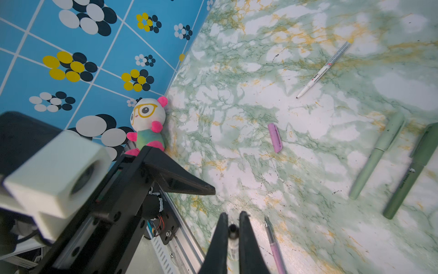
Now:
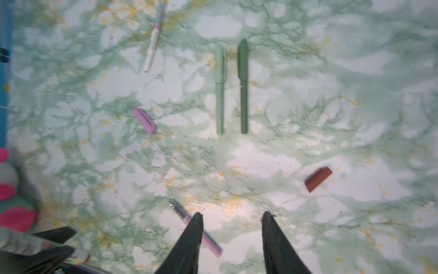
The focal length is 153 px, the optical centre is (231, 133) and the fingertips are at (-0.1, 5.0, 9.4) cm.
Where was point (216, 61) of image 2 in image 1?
[386, 125]
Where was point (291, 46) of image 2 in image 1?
out of view
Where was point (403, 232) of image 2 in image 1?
out of view
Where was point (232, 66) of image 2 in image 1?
[406, 140]
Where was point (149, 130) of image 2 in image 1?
[276, 148]
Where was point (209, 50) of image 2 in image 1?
[382, 110]
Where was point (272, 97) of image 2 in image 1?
out of view
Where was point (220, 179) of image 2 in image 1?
[328, 238]
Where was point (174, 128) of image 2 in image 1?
[300, 160]
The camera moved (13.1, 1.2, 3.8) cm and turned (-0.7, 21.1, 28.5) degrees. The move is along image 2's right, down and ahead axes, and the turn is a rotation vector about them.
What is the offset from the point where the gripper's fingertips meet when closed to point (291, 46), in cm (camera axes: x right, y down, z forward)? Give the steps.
In image 1: out of view, so can't triangulate
Depth by eye ≈ 23.4 cm
Right of the camera ≈ 9.1 cm
Down from the camera ≈ -12.5 cm
From the fingertips = (right, down, depth) - fingertips = (9.1, -12.5, 23.4) - (-0.1, 5.0, 9.4) = (9.2, -17.5, 14.0) cm
Between the fingers? no
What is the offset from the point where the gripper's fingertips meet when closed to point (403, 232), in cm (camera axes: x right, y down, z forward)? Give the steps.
In image 1: out of view, so can't triangulate
Depth by eye ≈ 20.1 cm
Right of the camera ≈ 22.7 cm
Down from the camera ≈ 12.4 cm
From the fingertips = (right, down, depth) - fingertips = (22.7, 12.4, 20.1) - (-0.1, 5.0, 9.4) = (22.8, 7.4, 10.7) cm
Between the fingers? no
